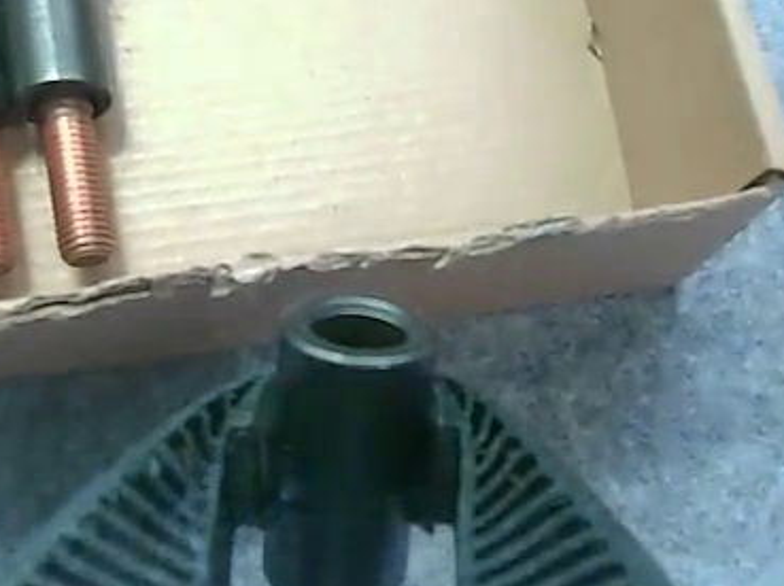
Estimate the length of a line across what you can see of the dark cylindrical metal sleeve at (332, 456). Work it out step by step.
True size ≈ 2.0 cm
Edges: (270, 456), (430, 456)
Size in the image = 430 − 270 = 160 px
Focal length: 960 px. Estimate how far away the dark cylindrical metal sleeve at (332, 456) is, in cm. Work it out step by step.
Depth = focal length × true size ÷ size in the image = 960 × 2.0 ÷ 160 = 12.0 cm
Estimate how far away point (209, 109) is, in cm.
19.1
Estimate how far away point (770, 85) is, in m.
0.142
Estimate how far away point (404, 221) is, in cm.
18.5
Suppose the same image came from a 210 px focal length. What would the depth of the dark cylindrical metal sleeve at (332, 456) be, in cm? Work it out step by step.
Depth = focal length × true size ÷ size in the image = 210 × 2.0 ÷ 160 = 2.6 cm
